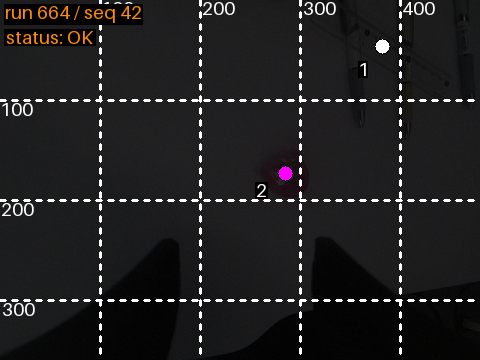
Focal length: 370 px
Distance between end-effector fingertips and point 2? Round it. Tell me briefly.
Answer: It measures 20 cm.
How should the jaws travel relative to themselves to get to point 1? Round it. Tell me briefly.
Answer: 13 cm right, 5 cm up and 27 cm forward, gripper frame.
